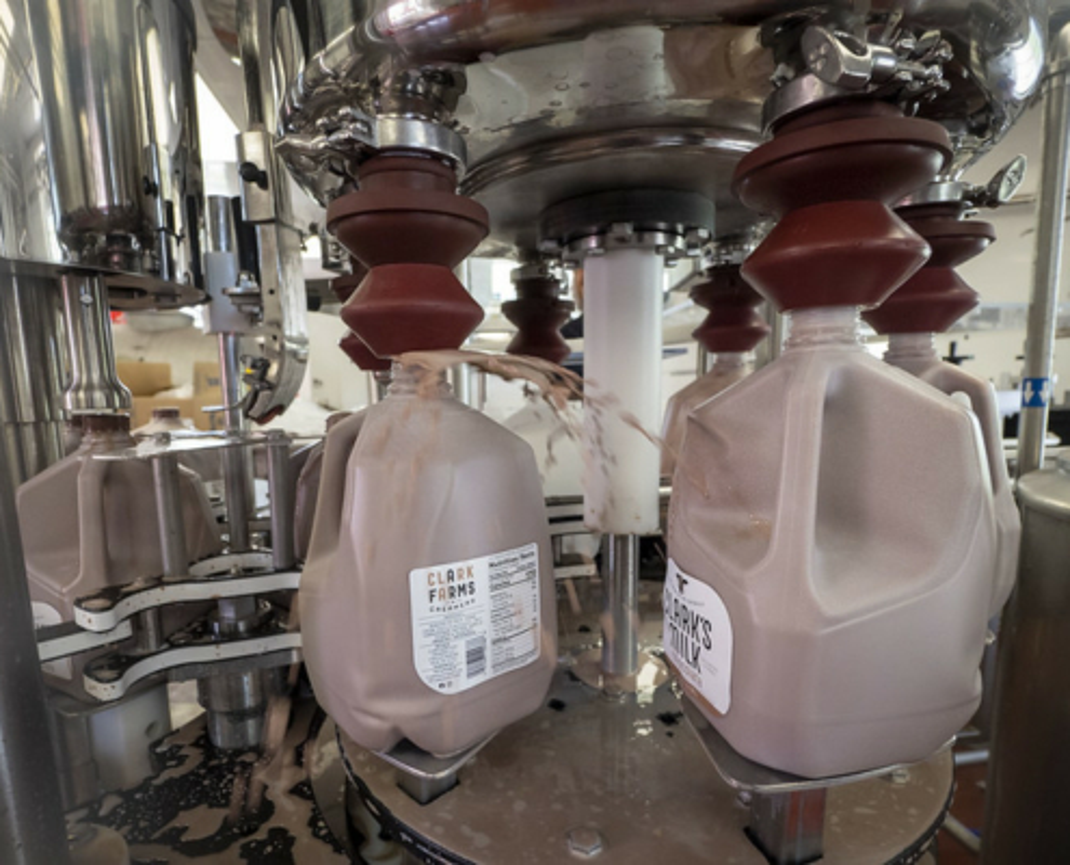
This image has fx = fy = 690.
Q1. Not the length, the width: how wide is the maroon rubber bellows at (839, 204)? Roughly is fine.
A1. The maroon rubber bellows at (839, 204) measures 0.11 m across.

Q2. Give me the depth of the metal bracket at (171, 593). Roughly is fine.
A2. The distance between the lens and the metal bracket at (171, 593) is 0.53 m.

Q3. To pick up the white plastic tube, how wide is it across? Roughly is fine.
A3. In reality, the white plastic tube is 0.06 m wide.

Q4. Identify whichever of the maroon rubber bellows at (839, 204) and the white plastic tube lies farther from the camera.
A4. Checking the maroon rubber bellows at (839, 204) against the white plastic tube, the farther from the camera turns out to be the white plastic tube.

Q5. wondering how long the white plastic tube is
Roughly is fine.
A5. From one end to the other, the white plastic tube is roughly 0.22 m.

